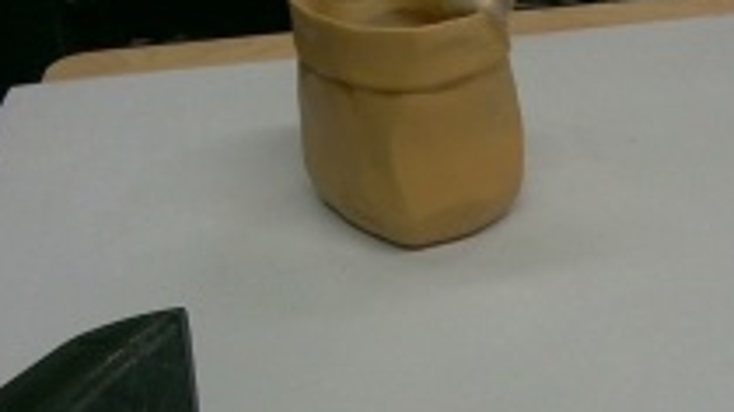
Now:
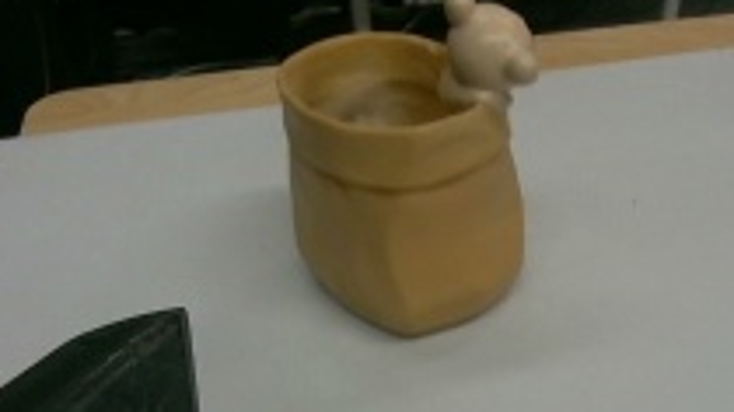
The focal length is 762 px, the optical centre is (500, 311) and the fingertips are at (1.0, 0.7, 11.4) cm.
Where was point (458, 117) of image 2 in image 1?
[460, 21]
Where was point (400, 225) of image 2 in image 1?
[403, 127]
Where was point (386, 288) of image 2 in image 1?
[389, 194]
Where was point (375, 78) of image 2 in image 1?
[383, 5]
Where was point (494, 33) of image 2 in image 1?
out of view
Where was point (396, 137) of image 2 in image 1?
[400, 35]
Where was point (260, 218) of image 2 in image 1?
[271, 151]
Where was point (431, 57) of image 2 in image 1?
out of view
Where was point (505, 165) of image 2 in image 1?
[504, 79]
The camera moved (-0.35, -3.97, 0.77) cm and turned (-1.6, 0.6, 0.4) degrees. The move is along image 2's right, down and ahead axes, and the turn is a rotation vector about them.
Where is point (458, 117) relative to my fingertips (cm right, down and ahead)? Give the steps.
In image 1: (460, 21)
Lens distortion: small
Corrected for the turn = (460, 21) rotated by (1.6, -0.6, -0.4) degrees = (449, -4)
Shift in y = -4 - 117 = -121 px
Pixels from centre = -4 - 311 = -315 px
Depth = (focal length * move down - pixels from centre * move ahead) / shift = (762 * (-3.97) - (-315) * 0.77) / (-121) = (-3025.14 - (-242.55)) / (-121) = -2782.59 / (-121) = 23.0 cm
Right of the camera = (x - centre x) * depth / focal length = (458 - 500) * 23.0 / 762 = -1.3 cm
Down from the camera = (y - centre y) * depth / focal length = (117 - 311) * 23.0 / 762 = -5.9 cm
Offset = (right, down, depth) - fingertips = (-1.3, -5.9, 23.0) - (1.0, 0.7, 11.4) = (-2.3, -6.6, 11.6) cm
Is that point where the fingertips would close? no
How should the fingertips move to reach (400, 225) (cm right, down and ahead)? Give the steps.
In image 1: (403, 127)
Lens distortion: small
Corrected for the turn = (403, 127) rotated by (1.6, -0.6, -0.4) degrees = (393, 105)
Shift in y = 105 - 225 = -120 px
Pixels from centre = 105 - 311 = -206 px
Depth = (focal length * move down - pixels from centre * move ahead) / shift = (762 * (-3.97) - (-206) * 0.77) / (-120) = (-3025.14 - (-158.62)) / (-120) = -2866.52 / (-120) = 23.9 cm
Right of the camera = (x - centre x) * depth / focal length = (400 - 500) * 23.9 / 762 = -3.1 cm
Down from the camera = (y - centre y) * depth / focal length = (225 - 311) * 23.9 / 762 = -2.7 cm
Offset = (right, down, depth) - fingertips = (-3.1, -2.7, 23.9) - (1.0, 0.7, 11.4) = (-4.1, -3.4, 12.5) cm
Is that point where the fingertips would close? no
